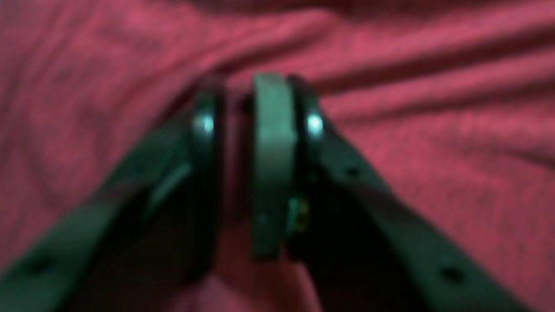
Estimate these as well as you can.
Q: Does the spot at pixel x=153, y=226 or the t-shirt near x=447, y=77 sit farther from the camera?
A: the t-shirt near x=447, y=77
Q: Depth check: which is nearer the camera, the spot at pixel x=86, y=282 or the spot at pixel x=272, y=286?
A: the spot at pixel x=86, y=282
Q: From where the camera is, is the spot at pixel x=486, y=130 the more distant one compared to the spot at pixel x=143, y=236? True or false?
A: true
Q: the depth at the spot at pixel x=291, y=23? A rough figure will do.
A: 13cm
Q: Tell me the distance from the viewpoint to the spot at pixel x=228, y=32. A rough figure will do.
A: 13cm
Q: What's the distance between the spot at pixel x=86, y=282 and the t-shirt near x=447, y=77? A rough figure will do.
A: 12cm
